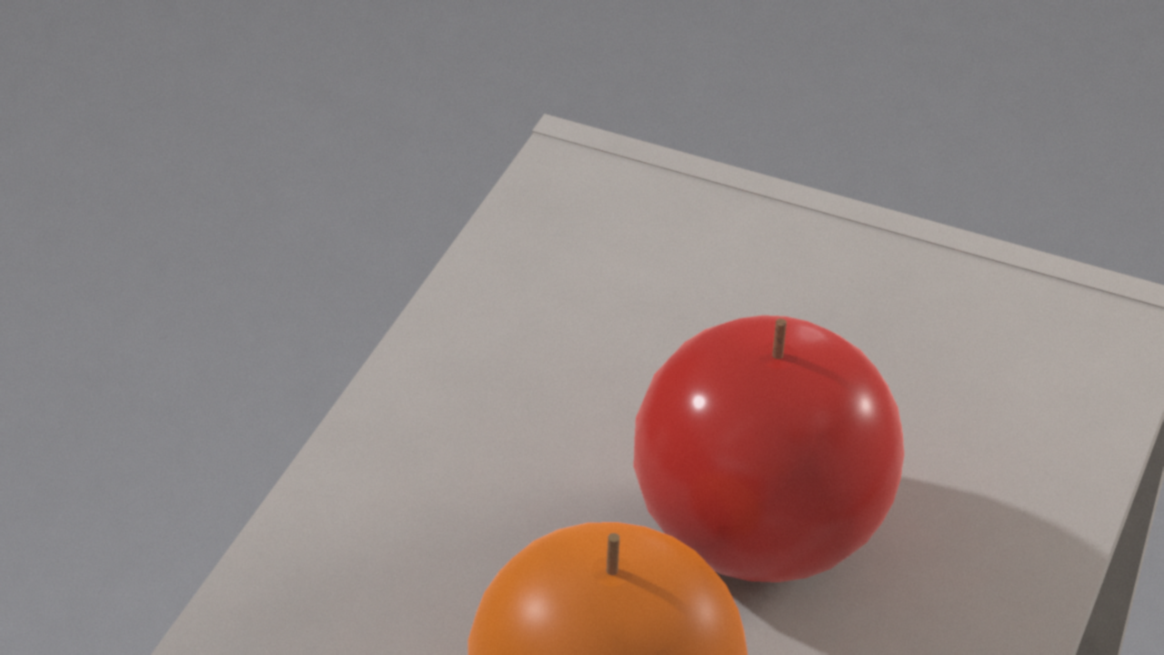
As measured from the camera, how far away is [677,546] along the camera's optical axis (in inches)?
22.22

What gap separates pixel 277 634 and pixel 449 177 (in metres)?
2.051

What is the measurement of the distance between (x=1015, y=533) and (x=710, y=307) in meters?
0.109

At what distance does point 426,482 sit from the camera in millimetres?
649

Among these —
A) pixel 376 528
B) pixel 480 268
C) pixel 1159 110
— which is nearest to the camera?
pixel 376 528

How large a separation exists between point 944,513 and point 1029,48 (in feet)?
7.428

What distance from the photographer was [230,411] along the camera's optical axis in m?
2.381

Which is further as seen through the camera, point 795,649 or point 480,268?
point 480,268

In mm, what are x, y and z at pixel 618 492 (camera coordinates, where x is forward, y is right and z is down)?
(648, 9, 41)

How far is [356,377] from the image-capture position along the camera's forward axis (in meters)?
0.677

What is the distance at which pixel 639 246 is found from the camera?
0.721 m

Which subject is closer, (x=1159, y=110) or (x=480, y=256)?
(x=480, y=256)

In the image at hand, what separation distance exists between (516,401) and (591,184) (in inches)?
3.66

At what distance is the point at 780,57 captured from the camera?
2.822 metres

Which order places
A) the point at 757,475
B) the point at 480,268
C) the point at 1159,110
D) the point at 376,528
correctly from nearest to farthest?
the point at 757,475
the point at 376,528
the point at 480,268
the point at 1159,110

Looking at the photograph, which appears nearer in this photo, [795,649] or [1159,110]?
[795,649]

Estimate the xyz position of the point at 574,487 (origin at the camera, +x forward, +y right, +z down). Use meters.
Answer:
(0.649, -0.002, 0.039)

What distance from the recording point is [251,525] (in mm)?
636

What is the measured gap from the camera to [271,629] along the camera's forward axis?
2.005 feet

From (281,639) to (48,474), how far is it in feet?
5.748

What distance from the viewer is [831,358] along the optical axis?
60.2 centimetres

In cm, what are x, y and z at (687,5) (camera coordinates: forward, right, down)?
(289.0, 11.6, -35.4)

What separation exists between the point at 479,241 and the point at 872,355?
113 millimetres
